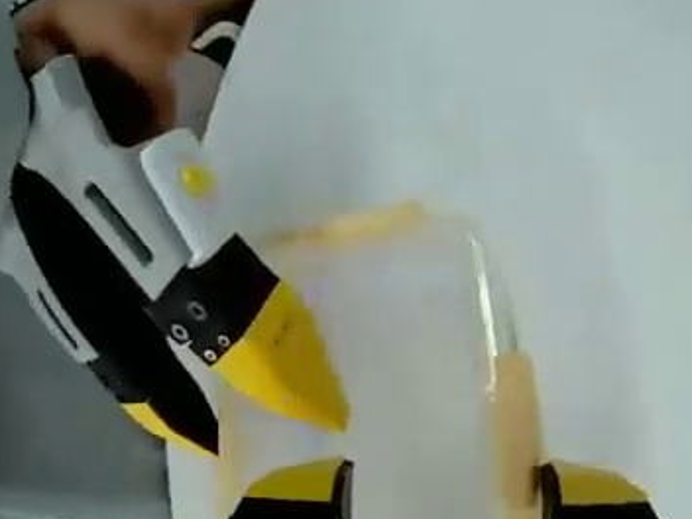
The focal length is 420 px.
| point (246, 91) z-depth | 371 mm |
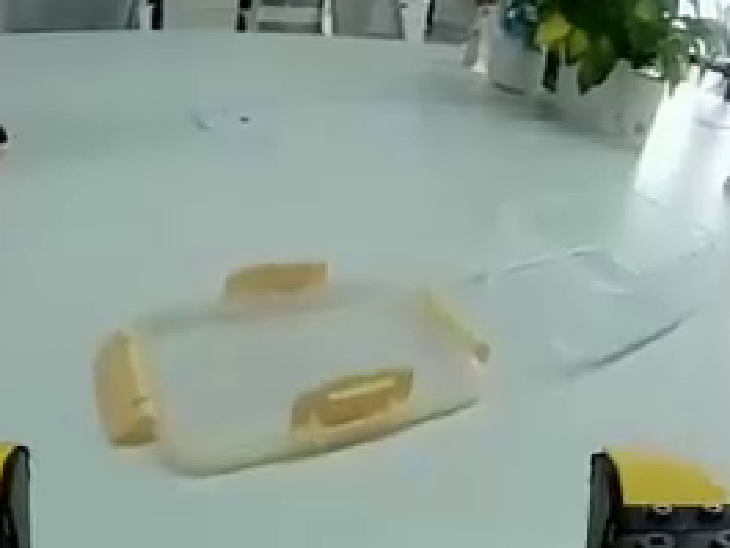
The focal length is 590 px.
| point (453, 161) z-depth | 628 mm |
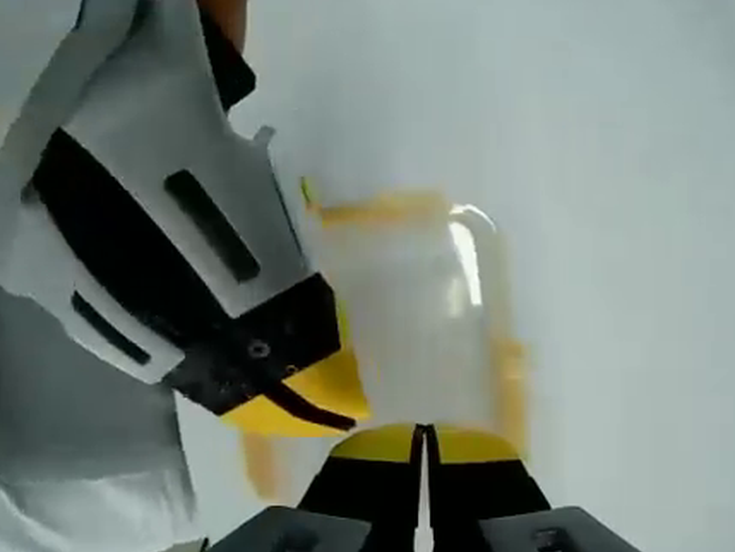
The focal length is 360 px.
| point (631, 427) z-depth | 157 mm |
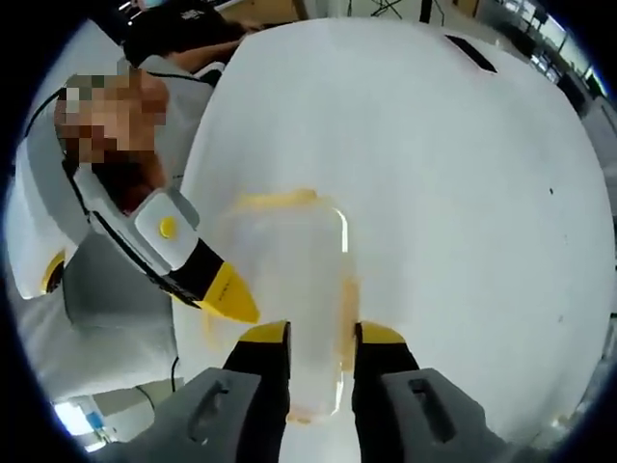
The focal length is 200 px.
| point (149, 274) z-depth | 106 mm |
